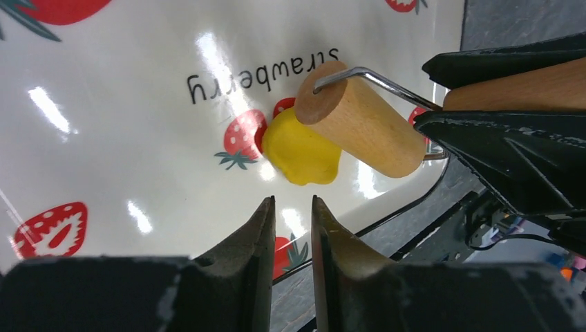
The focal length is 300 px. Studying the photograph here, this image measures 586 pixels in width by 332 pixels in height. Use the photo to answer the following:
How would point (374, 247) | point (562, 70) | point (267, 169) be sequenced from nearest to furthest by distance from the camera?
point (562, 70) < point (267, 169) < point (374, 247)

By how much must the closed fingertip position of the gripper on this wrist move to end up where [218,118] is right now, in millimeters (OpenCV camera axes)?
(-48, -49, 39)

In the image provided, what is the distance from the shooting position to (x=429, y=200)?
351mm

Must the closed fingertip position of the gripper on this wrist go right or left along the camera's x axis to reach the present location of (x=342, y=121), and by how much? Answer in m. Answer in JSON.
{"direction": "right", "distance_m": 0.026}

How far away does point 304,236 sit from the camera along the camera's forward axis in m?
0.265

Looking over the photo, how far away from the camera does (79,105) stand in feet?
0.493

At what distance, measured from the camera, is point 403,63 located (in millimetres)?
251

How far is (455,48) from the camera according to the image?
0.910ft

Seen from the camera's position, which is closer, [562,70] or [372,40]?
[562,70]

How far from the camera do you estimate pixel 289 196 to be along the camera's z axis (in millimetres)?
240

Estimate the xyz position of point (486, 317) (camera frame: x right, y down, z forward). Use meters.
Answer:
(0.019, 0.015, 0.030)

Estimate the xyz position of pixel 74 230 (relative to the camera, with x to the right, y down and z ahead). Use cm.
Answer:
(-12.7, 3.6, 16.9)

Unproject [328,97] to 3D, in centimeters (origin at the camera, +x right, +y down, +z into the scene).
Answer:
(1.6, -3.7, 15.9)

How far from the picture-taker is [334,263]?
0.072 m

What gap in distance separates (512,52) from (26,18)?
215 millimetres

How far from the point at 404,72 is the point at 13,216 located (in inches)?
10.97

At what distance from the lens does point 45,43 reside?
136 mm

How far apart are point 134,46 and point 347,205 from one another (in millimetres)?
207

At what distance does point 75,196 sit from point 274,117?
12.6 centimetres

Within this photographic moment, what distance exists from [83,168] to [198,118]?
6.7 cm

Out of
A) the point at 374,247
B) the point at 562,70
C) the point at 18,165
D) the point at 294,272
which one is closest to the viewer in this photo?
the point at 562,70

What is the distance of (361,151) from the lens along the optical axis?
18.3 centimetres

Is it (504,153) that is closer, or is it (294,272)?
(504,153)

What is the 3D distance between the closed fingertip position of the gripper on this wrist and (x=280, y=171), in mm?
79

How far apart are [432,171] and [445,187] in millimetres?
43

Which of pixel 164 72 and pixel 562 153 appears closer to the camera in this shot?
pixel 562 153

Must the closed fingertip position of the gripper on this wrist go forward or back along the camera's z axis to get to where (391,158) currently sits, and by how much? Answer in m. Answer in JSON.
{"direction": "forward", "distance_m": 0.041}
